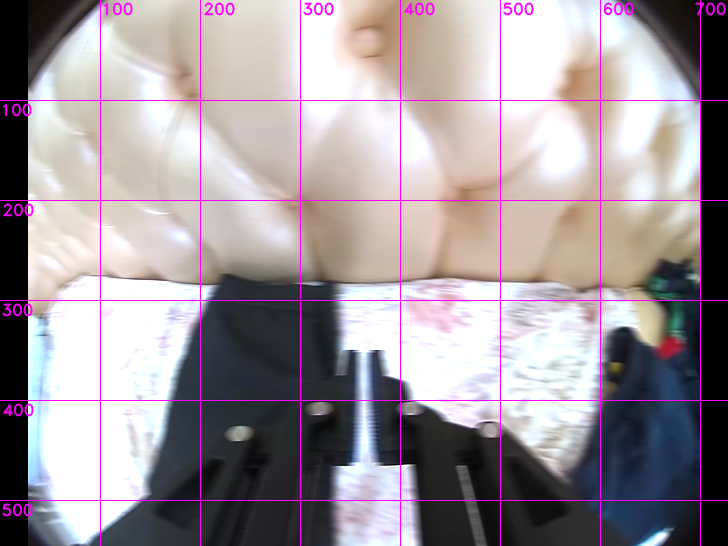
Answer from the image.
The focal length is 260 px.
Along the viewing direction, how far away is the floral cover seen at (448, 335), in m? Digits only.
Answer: 0.218
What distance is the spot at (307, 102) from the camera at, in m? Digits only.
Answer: 0.128
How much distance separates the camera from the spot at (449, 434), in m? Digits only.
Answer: 0.061
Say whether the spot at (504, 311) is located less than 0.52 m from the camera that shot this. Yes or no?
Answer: Yes
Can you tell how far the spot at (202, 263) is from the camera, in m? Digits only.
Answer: 0.272
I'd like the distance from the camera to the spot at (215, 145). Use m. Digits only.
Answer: 0.150
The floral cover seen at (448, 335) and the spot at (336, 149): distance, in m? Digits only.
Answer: 0.178
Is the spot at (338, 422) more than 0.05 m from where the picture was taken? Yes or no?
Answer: Yes
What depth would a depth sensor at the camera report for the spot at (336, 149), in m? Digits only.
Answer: 0.160
